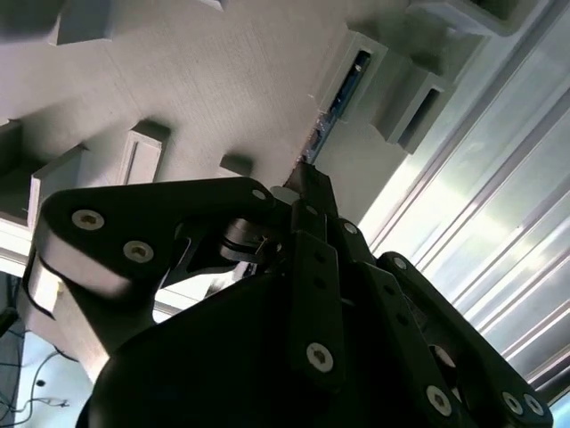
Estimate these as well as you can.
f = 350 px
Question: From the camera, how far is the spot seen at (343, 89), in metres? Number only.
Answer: 0.154

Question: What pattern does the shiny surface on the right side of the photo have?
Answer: It has long parallel ridges or stripes running diagonally.

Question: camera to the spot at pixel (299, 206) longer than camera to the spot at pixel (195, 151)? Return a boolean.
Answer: false

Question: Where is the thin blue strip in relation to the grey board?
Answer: In a slotted holder on the board

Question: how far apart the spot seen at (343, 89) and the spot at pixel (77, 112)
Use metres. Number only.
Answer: 0.135

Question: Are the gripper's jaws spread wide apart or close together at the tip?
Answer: The jaws are close together at the tip.

